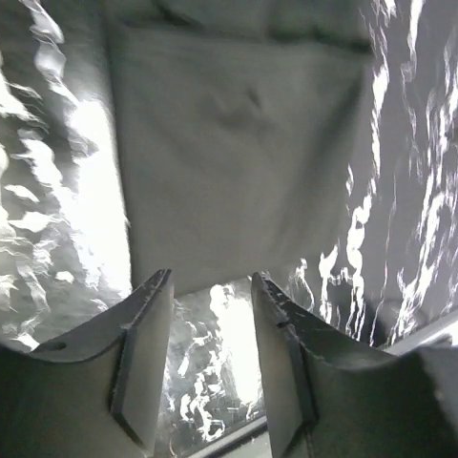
end effector lateral offset to the grey-looking cloth located at <238, 116> (centimeters; positive means right): 1.7
the grey-looking cloth located at <238, 116> depth along approach from the gripper tips (centimeters): 17.1
